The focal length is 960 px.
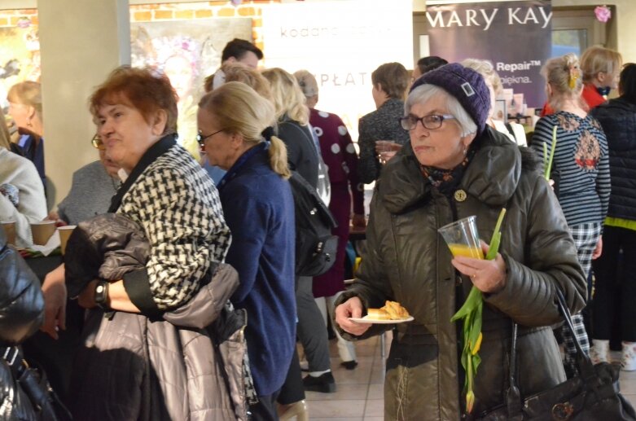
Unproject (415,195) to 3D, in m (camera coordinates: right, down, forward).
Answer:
(0.26, -0.04, 2.59)

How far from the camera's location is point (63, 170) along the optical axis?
205 inches

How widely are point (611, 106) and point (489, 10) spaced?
10.4 ft

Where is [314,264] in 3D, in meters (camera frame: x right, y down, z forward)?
(-0.01, 0.24, 4.25)

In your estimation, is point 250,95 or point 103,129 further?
point 250,95

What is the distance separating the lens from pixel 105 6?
5195mm

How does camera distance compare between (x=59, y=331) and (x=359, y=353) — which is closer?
(x=59, y=331)

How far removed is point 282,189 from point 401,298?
1019mm

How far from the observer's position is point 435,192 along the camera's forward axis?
260 cm

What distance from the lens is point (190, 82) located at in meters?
8.99

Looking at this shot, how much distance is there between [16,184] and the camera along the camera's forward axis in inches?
173

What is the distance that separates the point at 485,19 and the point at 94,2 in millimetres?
4700

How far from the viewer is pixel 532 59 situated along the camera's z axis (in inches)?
348

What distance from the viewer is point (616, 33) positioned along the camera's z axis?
982 centimetres

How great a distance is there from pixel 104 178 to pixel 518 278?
2.15 metres

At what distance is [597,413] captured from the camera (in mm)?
2342

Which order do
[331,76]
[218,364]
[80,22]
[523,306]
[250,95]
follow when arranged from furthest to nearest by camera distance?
[331,76] → [80,22] → [250,95] → [218,364] → [523,306]

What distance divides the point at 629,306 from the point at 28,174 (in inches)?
148

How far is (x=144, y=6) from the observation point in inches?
365

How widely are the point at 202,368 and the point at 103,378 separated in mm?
283

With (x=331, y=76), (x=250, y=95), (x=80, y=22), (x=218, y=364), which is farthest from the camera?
(x=331, y=76)

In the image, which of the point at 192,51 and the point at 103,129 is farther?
the point at 192,51

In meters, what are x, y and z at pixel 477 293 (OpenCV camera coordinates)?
(0.41, 0.21, 2.45)
